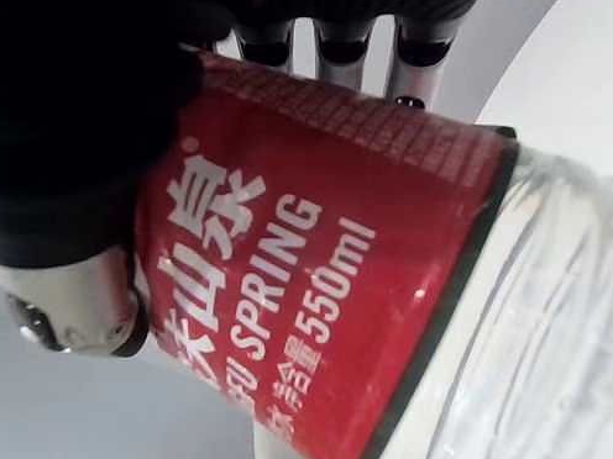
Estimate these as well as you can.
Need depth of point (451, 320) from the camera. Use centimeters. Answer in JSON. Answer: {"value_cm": 6.0}
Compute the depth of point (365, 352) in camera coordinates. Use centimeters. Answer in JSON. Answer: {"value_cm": 6.3}
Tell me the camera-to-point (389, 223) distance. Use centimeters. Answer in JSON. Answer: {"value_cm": 6.3}
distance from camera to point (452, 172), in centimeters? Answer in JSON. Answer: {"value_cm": 6.5}
